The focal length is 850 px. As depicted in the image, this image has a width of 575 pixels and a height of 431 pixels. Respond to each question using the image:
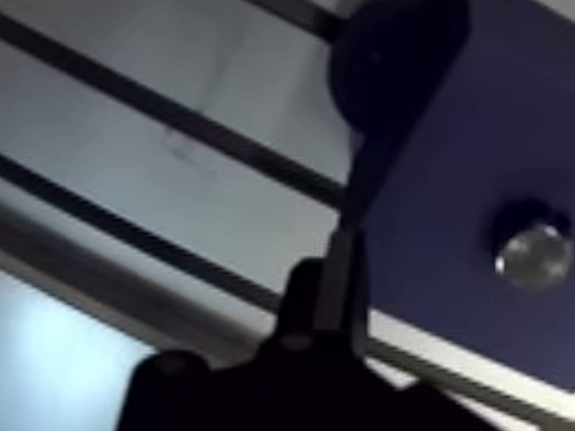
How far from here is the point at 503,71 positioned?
17.6cm

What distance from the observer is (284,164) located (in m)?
0.282

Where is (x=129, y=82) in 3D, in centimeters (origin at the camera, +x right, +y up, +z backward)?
(-5.3, 4.3, -27.6)

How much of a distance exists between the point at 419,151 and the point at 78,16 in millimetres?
132

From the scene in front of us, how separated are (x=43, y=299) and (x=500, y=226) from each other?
180mm

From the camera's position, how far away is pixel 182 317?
312 millimetres

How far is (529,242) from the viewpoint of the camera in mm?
185

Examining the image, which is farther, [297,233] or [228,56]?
[297,233]

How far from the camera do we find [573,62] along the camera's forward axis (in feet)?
0.628

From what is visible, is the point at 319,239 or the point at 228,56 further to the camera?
the point at 319,239

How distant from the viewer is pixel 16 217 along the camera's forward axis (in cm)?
30.5

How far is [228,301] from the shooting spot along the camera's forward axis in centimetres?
30.6

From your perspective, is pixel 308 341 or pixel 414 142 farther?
pixel 414 142

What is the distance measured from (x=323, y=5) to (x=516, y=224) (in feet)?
0.316

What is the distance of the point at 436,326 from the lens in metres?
0.209

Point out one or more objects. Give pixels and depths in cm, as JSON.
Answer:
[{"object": "metal bolt", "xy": [536, 253], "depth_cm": 18.6}]

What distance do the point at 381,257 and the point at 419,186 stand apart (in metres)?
0.021

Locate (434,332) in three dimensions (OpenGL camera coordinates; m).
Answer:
(0.037, -0.030, -0.210)
